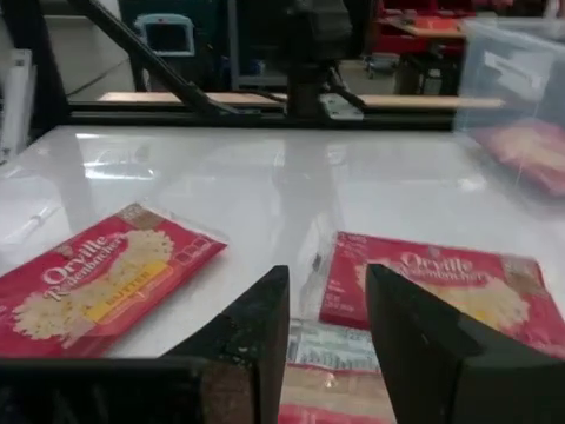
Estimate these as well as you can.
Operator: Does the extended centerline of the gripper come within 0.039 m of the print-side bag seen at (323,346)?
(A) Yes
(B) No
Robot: (B)
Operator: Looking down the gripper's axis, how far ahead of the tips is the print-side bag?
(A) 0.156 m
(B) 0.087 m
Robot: (B)
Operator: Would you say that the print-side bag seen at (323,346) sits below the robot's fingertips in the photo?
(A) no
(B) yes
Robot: (B)
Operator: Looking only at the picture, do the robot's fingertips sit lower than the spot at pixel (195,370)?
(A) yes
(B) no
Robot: (B)
